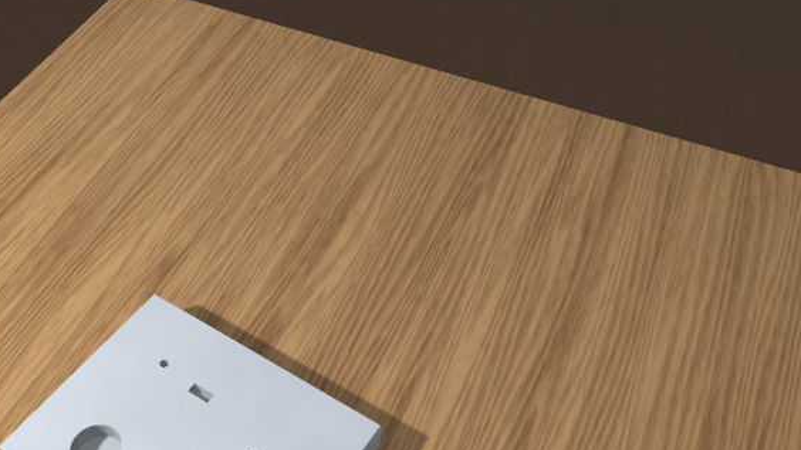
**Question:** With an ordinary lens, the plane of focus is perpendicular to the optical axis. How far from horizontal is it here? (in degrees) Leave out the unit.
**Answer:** 43

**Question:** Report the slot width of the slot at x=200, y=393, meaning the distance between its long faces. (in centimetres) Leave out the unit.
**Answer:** 0.5

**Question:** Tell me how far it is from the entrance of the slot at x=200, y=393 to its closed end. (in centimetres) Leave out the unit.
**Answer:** 0.6

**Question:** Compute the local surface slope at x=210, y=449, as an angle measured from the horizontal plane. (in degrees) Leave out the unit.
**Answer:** 0

